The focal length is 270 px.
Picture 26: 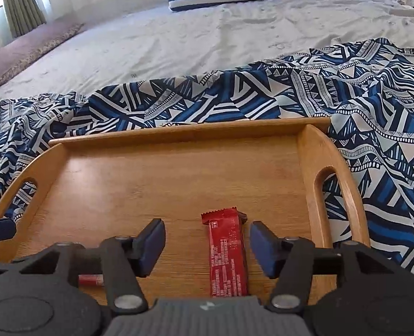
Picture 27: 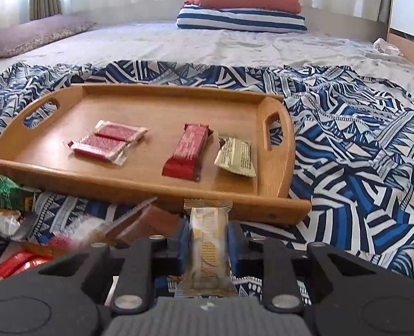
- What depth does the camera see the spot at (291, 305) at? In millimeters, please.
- approximately 55 mm
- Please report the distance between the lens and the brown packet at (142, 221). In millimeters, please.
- approximately 199 mm
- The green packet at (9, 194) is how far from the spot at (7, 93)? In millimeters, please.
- approximately 490 mm
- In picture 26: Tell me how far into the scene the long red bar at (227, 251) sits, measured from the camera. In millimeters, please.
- approximately 188 mm
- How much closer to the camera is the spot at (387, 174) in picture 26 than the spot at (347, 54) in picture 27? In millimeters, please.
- 640 mm
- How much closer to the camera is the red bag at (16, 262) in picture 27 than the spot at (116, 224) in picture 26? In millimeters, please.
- 109 mm
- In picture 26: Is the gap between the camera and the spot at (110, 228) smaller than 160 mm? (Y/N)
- N
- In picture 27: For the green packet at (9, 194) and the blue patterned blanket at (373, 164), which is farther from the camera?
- the blue patterned blanket
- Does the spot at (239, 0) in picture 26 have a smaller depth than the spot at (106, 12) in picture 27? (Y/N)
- Y
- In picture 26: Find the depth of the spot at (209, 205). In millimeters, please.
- approximately 242 mm
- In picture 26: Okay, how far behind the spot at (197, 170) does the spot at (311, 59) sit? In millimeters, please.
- approximately 150 mm
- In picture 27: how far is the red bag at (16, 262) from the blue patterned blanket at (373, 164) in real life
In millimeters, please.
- approximately 353 mm
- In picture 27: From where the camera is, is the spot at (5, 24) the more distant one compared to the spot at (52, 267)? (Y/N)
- Y
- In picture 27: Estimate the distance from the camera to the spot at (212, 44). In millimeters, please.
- approximately 800 mm
